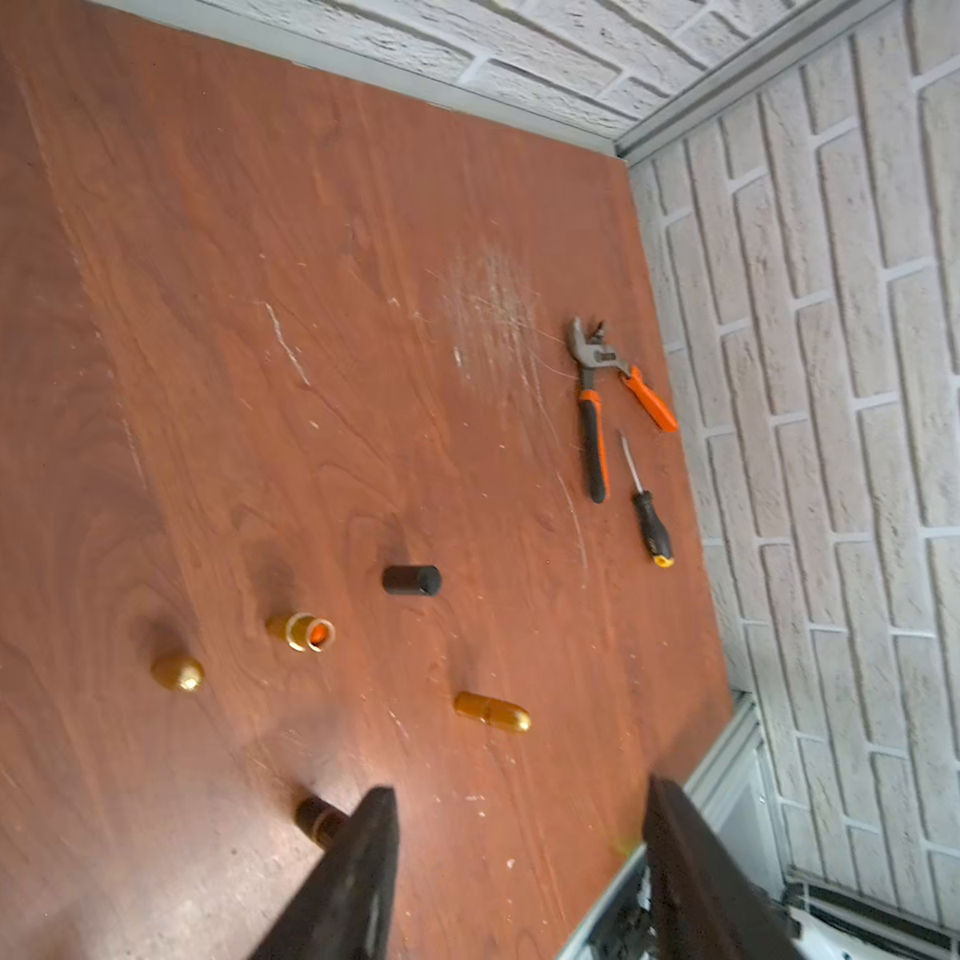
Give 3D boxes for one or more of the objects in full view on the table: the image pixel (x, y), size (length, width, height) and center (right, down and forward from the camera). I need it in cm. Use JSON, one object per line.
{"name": "gold tube", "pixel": [181, 673], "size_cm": [1.6, 1.4, 3.5], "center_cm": [-16.2, 9.6, 30.1]}
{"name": "gold tube", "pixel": [302, 631], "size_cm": [1.9, 1.7, 5.5], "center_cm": [-10.9, 8.4, 33.3]}
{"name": "black cylinder", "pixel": [409, 580], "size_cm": [1.6, 1.6, 4.7], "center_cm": [-5.1, 6.6, 38.7]}
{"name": "gold tube", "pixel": [512, 718], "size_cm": [1.8, 1.5, 6.6], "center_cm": [0.5, 16.3, 40.8]}

